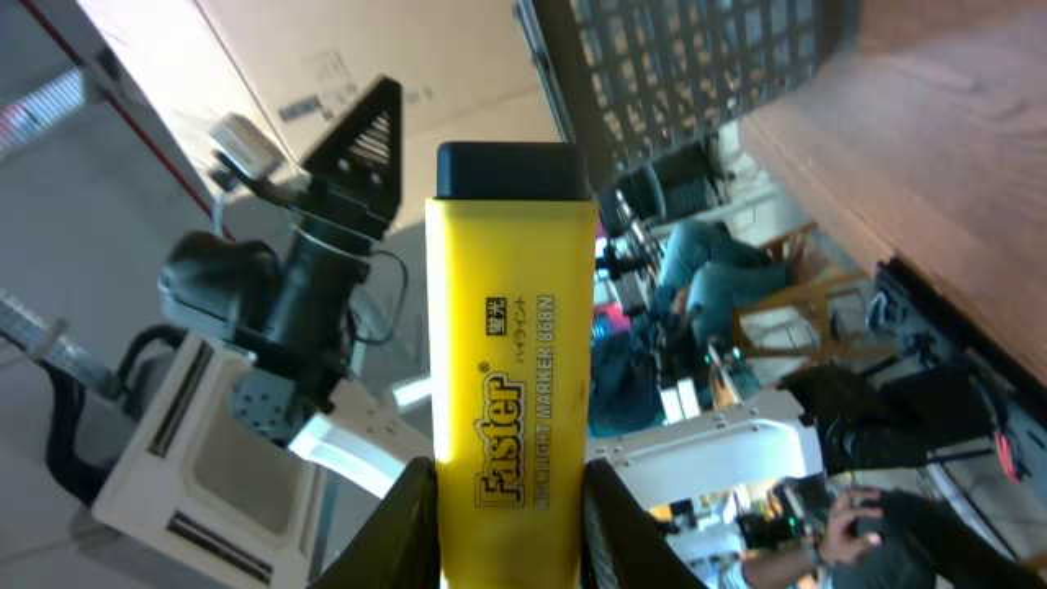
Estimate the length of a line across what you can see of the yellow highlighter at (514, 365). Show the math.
Real span ≈ 2.3 cm
Endpoints: (431, 365), (588, 365)
Apparent span = 588 - 431 = 157 px
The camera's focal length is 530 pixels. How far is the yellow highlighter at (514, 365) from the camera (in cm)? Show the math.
Depth = focal length × real span / apparent span = 530 × 2.3 / 157 = 7.8 cm
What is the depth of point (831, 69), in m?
0.521
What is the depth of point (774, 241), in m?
2.183
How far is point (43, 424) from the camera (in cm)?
164.1
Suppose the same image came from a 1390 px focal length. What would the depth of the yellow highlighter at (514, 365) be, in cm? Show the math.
Depth = focal length × real span / apparent span = 1390 × 2.3 / 157 = 20.4 cm
